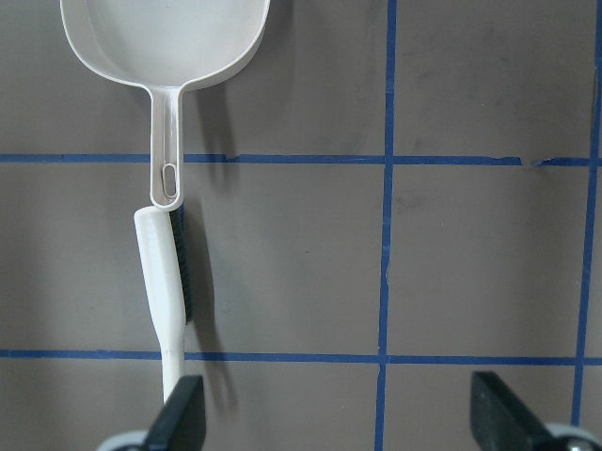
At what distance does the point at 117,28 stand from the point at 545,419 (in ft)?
2.249

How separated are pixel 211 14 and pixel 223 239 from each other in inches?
10.12

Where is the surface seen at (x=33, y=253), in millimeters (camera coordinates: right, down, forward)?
(-328, 37, 521)

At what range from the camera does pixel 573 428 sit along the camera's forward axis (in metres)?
0.527

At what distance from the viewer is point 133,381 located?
53.2 centimetres

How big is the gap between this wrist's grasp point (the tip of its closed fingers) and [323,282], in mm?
358

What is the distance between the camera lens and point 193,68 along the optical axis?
0.498 meters

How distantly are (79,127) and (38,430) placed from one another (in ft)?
1.248

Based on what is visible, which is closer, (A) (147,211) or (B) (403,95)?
(A) (147,211)

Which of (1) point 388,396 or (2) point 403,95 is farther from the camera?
(1) point 388,396

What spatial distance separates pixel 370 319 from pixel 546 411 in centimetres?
24.4

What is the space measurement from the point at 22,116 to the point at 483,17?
542mm

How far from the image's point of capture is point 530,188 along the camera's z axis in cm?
50.3

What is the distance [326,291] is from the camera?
1.701 feet

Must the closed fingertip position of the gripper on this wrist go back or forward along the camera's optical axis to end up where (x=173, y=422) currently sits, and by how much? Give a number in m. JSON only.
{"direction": "back", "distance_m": 0.045}

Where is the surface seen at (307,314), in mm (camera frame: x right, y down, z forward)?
(1, 110, 521)

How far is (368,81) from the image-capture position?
0.496m

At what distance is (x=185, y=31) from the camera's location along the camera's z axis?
49.4 centimetres

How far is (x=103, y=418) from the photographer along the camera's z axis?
53.6cm

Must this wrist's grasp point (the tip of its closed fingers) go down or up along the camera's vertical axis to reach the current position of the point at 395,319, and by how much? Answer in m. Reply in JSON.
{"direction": "down", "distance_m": 0.057}

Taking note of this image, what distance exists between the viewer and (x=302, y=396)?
53.0 cm

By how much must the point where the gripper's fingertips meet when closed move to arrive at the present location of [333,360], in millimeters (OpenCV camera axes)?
(22, 107, 366)

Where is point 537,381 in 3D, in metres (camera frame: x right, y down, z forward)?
(0.279, 0.192, 0.523)

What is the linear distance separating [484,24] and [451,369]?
40.3 centimetres
